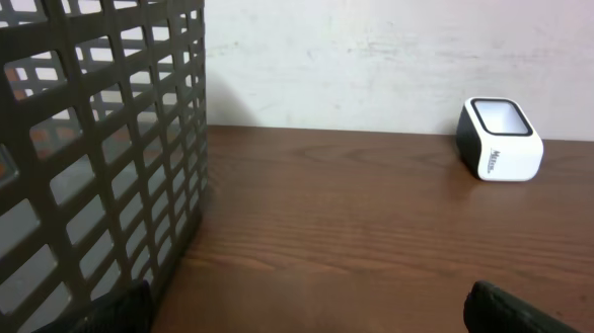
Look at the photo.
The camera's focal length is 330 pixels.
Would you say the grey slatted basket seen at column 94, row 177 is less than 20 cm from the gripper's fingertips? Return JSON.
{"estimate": true}
